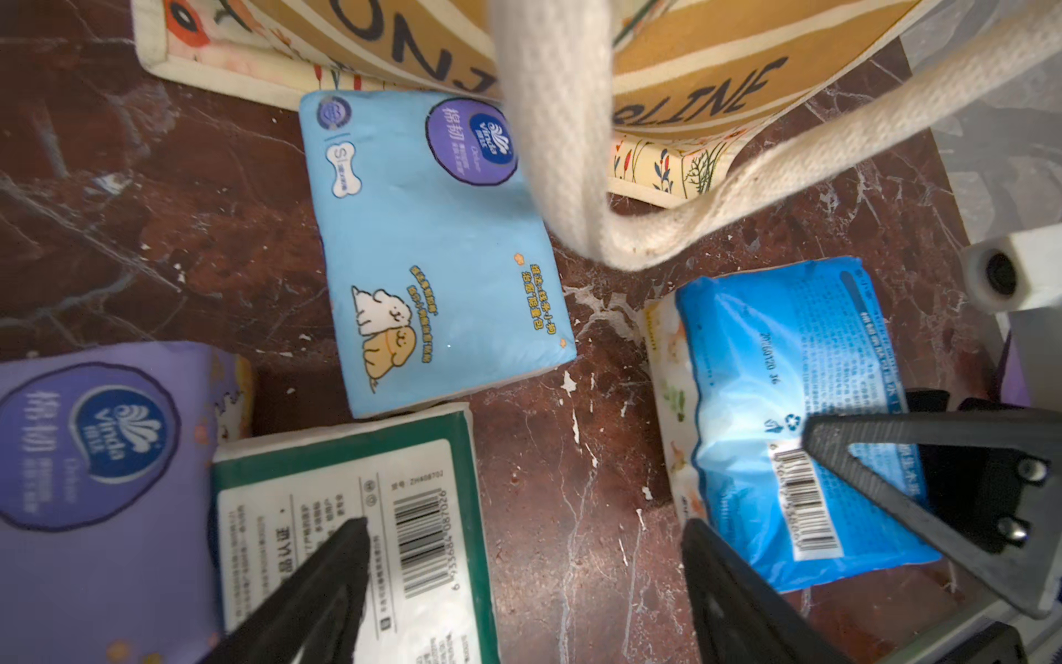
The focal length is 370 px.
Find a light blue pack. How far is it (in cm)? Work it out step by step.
Pixel: (437, 247)
Opposite edges: (402, 92), (466, 393)
Apparent size = sqrt((466 - 402)**2 + (393 - 92)**2) = 308 px
True size ~ 12.9 cm
Depth = focal length * true size / apparent size = 370 * 12.9 / 308 = 15.5 cm
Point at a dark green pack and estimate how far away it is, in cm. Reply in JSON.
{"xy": [416, 481], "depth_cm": 14.1}
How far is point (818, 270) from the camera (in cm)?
17.3
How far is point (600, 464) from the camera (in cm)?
22.9
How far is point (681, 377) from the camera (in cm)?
17.9
